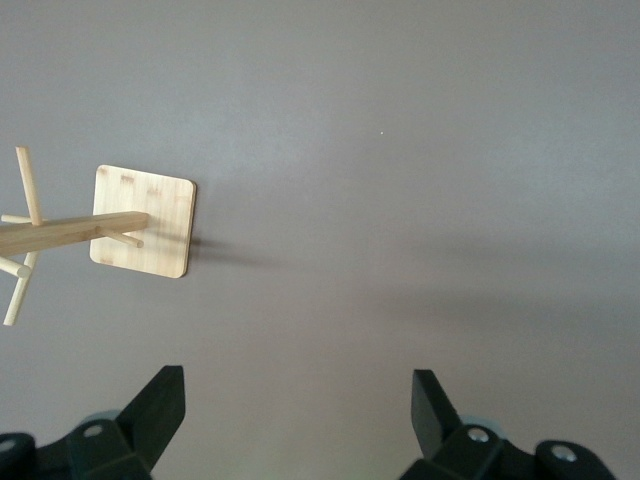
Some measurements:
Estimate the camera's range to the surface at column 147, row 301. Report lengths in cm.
~64.6cm
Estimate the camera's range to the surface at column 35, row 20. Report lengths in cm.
~59.6cm
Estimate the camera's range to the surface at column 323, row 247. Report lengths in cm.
~61.2cm
